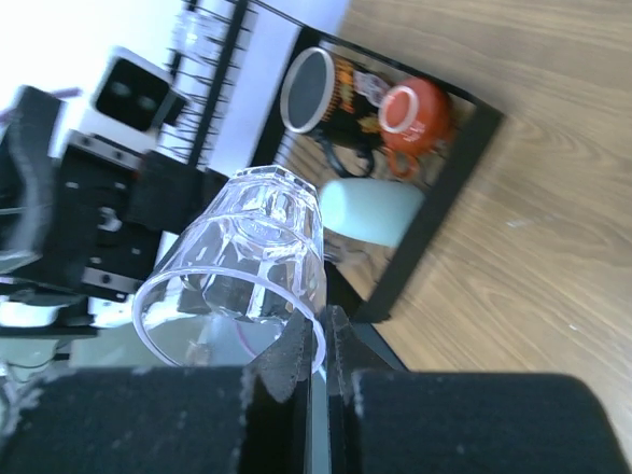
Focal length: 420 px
Measured from the camera, is the dark mug @ (313,94) farther than the surface at (239,320)? (yes/no)
Yes.
If I'm looking through this camera, how far away is the orange-red cup @ (410,115) in cm? Leave out the unit.
44.2
Find the distance between the dark mug @ (313,94) and the surface at (31,42). [cm] Leave out the unit.
42.5
When you look at this picture and think about how far things are from the camera, which would you say is nearer, the surface at (261,278) or the surface at (100,125)?
surface at (261,278)
what is distance of the surface at (417,80) to the camera
[cm] Leave out the unit.
45.0
farther from camera: the surface at (539,40) or the surface at (31,42)?
surface at (31,42)
Compute the depth of the surface at (589,350) in camera coordinates. [cm] Leave out the unit.
35.2
